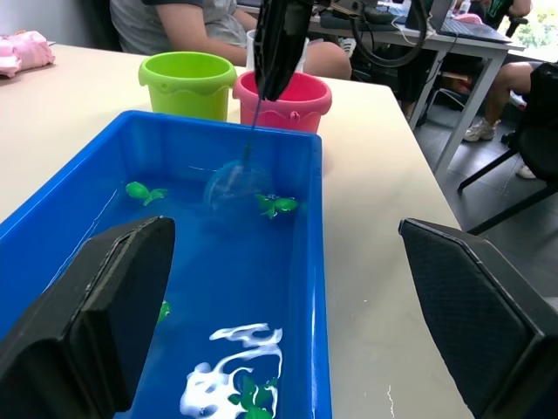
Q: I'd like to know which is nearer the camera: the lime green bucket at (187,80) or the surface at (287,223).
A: The surface at (287,223).
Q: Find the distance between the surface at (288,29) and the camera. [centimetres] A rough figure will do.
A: Approx. 25 centimetres.
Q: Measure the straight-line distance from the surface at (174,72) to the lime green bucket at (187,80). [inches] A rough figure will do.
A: Approx. 4 inches.
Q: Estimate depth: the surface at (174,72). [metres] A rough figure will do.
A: Approx. 0.47 metres.
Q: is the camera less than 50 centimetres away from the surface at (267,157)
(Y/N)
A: Y.
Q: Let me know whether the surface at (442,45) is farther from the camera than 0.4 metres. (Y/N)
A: Y.
